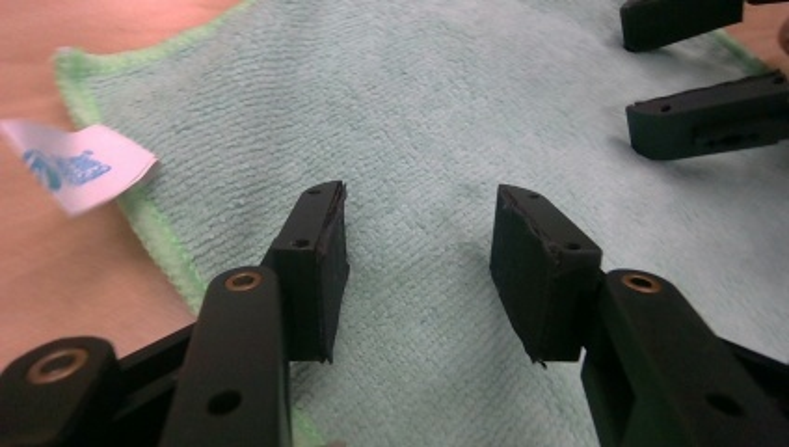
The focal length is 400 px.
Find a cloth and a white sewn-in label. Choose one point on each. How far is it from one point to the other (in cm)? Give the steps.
Cloth: pixel (425, 101), depth ≈ 13.2 cm
White sewn-in label: pixel (88, 162), depth ≈ 9.3 cm
Offset in the image plane ≈ 8.5 cm
Depth offset = 13.2 - 9.3 = 3.9 cm
Total distance = √(offset in the image plane² + depth offset²) = √(8.5² + 3.9²) = 9.4 cm
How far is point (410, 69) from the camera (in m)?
0.139
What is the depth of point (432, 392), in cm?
8.8
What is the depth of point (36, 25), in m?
0.124
